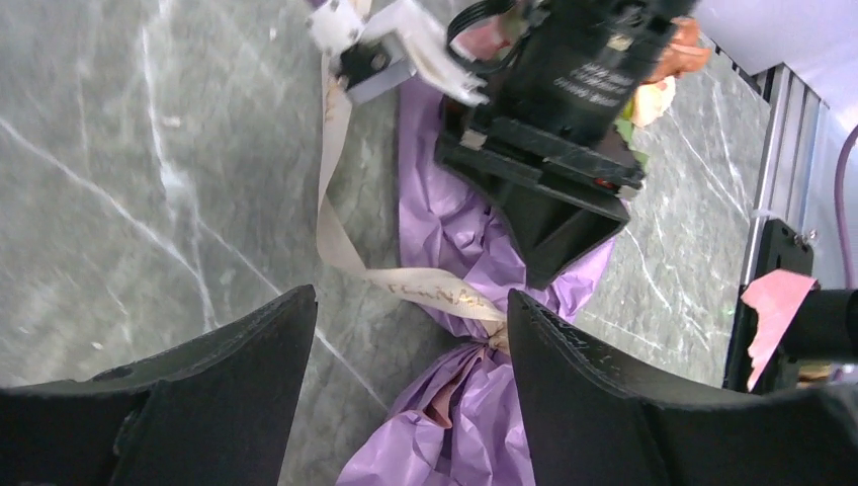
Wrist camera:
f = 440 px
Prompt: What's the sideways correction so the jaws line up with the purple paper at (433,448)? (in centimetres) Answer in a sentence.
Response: The side offset from the fingertips to the purple paper at (433,448) works out to 0.9 cm right.

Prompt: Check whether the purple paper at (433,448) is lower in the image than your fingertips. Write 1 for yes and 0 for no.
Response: 1.

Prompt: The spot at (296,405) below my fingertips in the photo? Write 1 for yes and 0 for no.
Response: 1.

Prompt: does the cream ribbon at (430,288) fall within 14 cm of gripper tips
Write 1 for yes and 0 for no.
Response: 1

